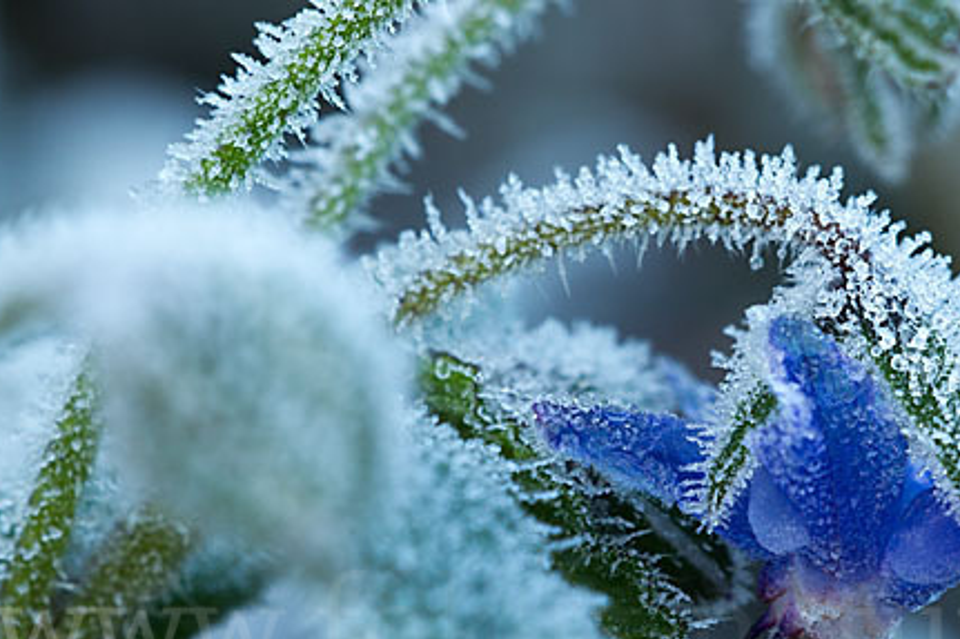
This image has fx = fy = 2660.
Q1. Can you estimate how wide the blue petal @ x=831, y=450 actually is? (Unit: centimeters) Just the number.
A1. 0.6

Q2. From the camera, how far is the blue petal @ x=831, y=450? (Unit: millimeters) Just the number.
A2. 110

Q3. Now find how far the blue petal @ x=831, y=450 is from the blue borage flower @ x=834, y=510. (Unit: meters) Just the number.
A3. 0.003

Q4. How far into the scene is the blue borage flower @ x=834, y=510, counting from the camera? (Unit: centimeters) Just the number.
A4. 11.1

